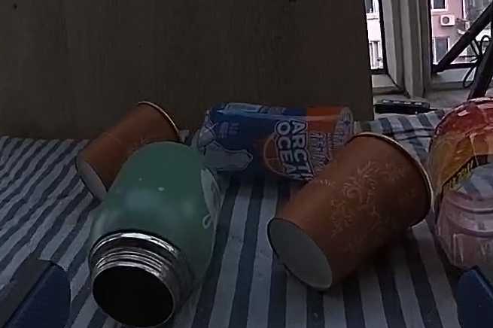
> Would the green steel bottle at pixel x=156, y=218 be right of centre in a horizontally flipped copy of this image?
Yes
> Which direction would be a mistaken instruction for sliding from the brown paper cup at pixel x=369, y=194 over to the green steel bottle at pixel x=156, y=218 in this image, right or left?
Right
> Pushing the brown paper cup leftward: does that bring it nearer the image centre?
Yes
